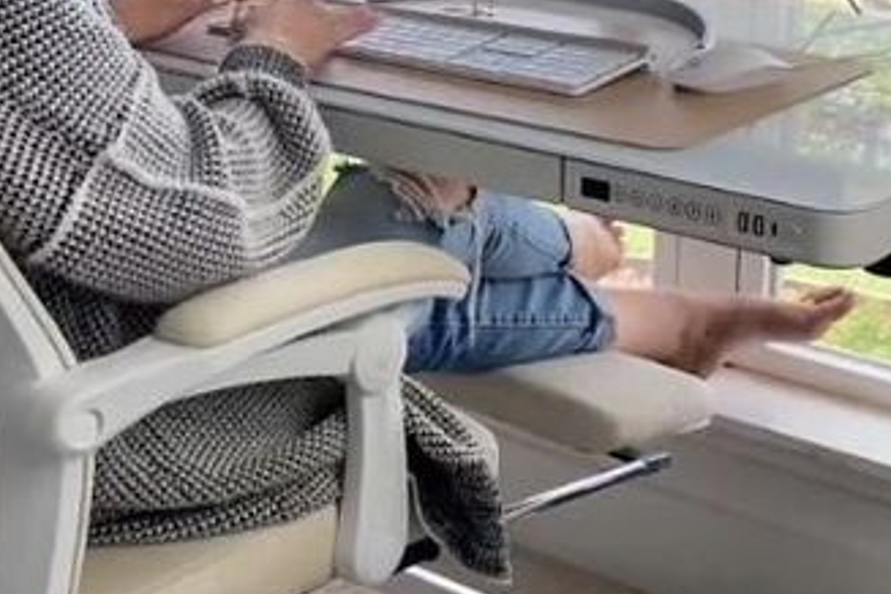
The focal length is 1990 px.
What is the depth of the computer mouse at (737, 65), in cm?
163.7
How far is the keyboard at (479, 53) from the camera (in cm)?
168.9
